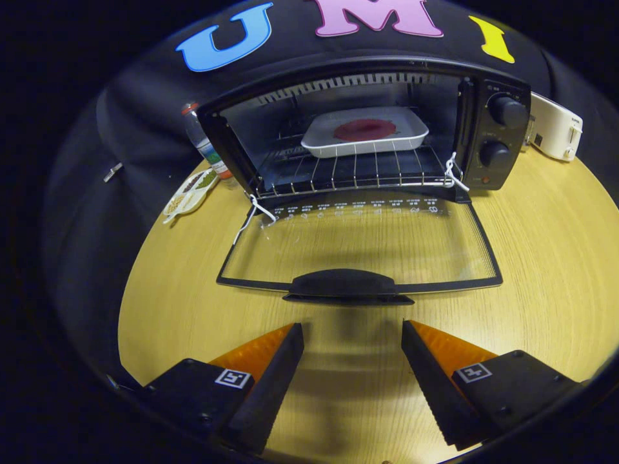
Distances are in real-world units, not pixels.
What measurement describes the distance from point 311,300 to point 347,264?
5.5 centimetres

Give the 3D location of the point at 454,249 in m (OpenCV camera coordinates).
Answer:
(0.149, 0.020, 0.181)

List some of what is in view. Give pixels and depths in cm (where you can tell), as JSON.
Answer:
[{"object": "white appliance", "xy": [556, 125]}, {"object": "black toaster oven", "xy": [495, 122], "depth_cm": 11.6}, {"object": "white rectangular tray", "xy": [320, 138]}, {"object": "bottle", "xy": [204, 142]}, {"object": "wire rack", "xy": [353, 171]}]

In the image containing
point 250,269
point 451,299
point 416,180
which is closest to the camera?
point 451,299

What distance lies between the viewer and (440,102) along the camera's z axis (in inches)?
7.06

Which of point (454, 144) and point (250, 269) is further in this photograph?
point (250, 269)

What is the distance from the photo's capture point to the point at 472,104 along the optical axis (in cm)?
11.5

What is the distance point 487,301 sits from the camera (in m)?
0.137

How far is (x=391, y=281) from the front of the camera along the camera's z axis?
16.4cm

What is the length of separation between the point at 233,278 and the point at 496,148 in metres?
0.344

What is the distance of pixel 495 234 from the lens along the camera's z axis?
0.563ft

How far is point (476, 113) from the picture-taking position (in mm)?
119

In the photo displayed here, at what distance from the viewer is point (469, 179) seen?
0.634ft

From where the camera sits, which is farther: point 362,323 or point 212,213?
point 212,213

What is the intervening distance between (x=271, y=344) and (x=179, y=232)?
0.349 meters

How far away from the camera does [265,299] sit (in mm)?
217

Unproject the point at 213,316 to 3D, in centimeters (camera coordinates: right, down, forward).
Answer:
(-12.5, 11.6, 22.4)

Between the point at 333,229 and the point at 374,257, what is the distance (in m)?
0.062
